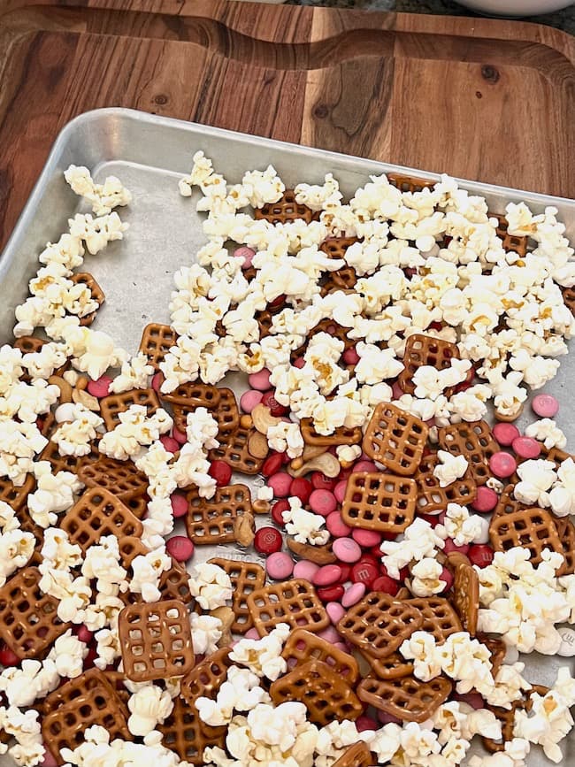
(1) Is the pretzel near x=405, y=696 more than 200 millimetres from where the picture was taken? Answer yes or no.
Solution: yes
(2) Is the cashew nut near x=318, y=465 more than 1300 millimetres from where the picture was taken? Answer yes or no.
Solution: no
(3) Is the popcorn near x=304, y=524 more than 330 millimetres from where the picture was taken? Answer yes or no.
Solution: yes
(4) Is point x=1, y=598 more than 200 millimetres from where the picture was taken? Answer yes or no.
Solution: yes
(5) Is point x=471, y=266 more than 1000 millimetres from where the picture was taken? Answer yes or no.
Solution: no
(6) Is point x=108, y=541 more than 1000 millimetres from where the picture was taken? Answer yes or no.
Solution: no
